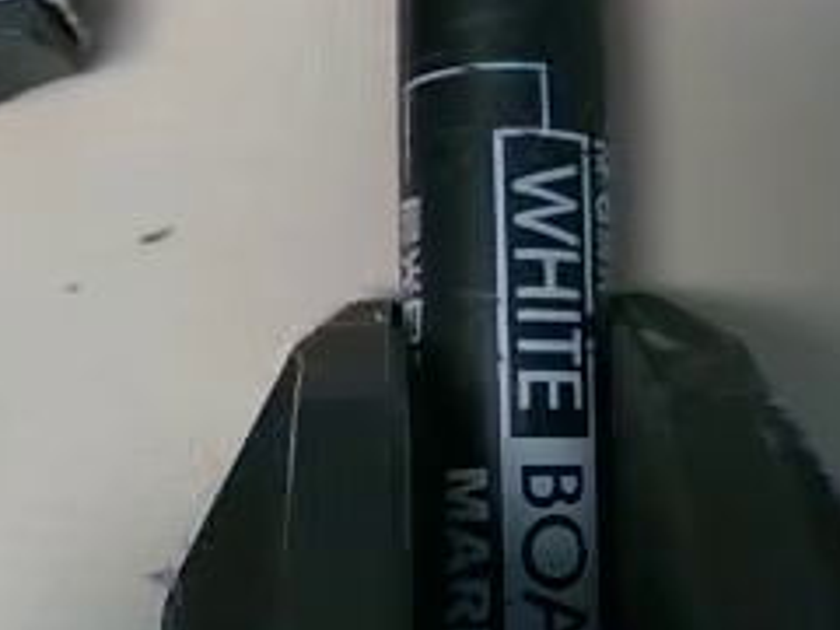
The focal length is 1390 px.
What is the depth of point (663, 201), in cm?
12.1
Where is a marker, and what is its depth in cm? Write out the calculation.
Pixel: (502, 155)
Opposite edges: (400, 244), (607, 244)
Size in the image = 607 - 400 = 207 px
True size ≈ 1.6 cm
Depth = focal length · true size / size in the image = 1390 · 1.6 / 207 = 10.7 cm
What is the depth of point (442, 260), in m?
0.106
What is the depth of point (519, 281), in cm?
10.5
